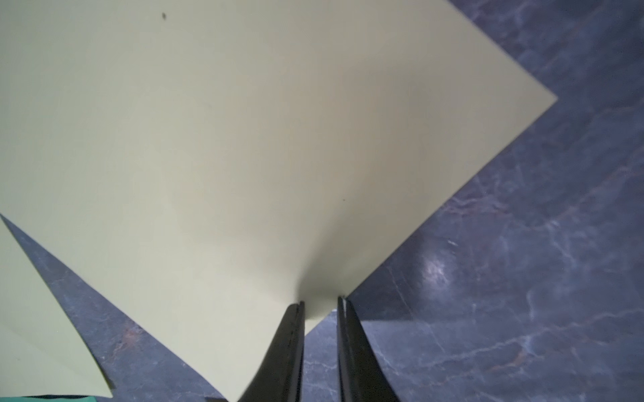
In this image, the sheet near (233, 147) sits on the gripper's left.
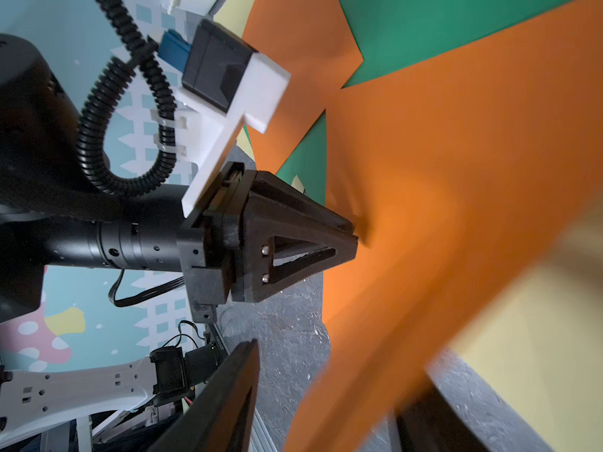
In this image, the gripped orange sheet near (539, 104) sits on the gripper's right.
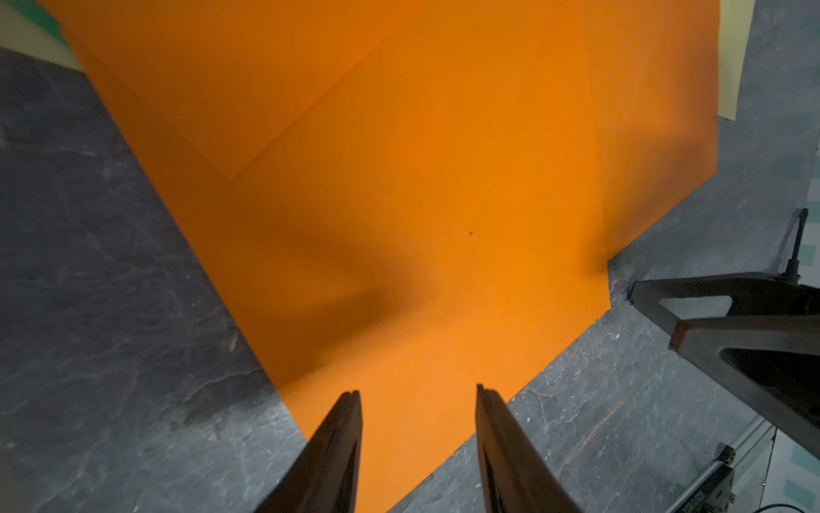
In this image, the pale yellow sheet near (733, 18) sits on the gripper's right.
